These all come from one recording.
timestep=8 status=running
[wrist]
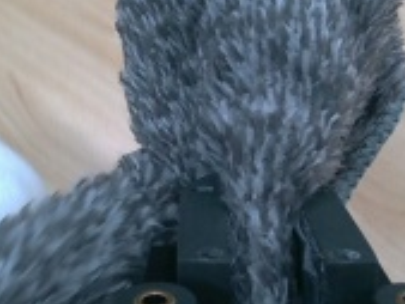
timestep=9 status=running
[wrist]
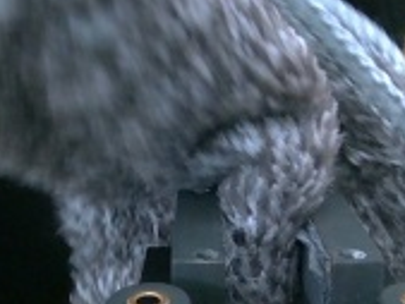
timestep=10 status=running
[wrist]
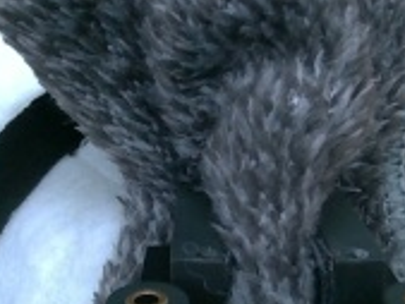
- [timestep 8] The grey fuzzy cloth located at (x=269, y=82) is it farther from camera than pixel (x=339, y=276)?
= yes
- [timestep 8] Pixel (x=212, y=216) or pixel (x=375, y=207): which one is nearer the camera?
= pixel (x=212, y=216)
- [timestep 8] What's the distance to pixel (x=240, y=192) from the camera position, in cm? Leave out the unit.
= 9.2
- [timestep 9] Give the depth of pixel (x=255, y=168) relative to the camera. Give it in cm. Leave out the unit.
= 8.9
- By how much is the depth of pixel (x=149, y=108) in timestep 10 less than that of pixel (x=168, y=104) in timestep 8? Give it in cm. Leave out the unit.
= 2.3
